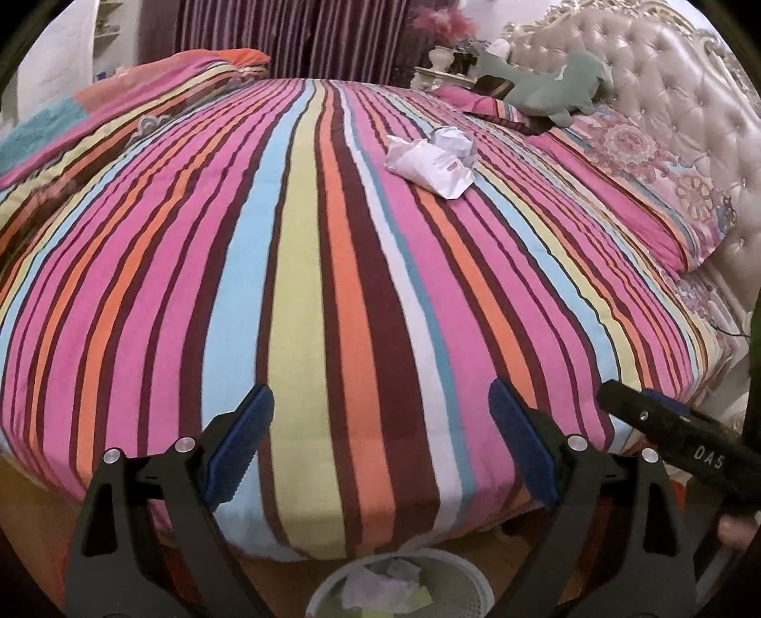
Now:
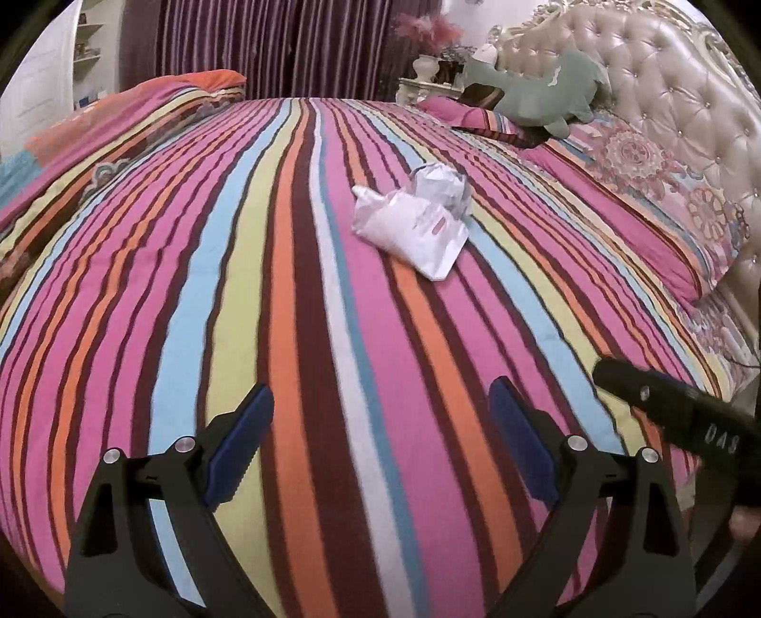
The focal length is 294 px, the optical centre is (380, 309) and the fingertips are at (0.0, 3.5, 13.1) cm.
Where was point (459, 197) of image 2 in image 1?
[468, 152]
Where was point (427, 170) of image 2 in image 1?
[443, 130]
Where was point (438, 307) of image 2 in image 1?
[452, 216]
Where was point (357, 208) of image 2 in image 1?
[390, 149]
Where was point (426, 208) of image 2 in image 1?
[443, 154]
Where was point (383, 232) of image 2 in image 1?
[410, 166]
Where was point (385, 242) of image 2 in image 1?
[412, 173]
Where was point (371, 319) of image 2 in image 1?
[407, 226]
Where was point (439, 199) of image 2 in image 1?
[452, 151]
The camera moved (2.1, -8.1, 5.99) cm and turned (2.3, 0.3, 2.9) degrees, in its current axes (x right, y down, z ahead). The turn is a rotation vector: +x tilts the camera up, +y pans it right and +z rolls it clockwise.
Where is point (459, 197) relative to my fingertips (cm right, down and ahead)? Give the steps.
In image 1: (468, 152)
Lens distortion: too large to triangulate
Depth: about 27.6 cm
Right of the camera: about 8.0 cm
Down from the camera: about -11.4 cm
From the fingertips = (right, down, depth) - fingertips = (8.0, -11.4, 27.6) - (0.0, 3.5, 13.1) = (8.0, -14.9, 14.5) cm
Would the fingertips close on that exact spot? no
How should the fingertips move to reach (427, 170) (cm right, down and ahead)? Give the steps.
In image 1: (443, 130)
Lens distortion: too large to triangulate
Depth: about 27.3 cm
Right of the camera: about 4.8 cm
Down from the camera: about -14.2 cm
From the fingertips = (right, down, depth) - fingertips = (4.8, -14.2, 27.3) - (0.0, 3.5, 13.1) = (4.8, -17.7, 14.2) cm
Would the fingertips close on that exact spot? no
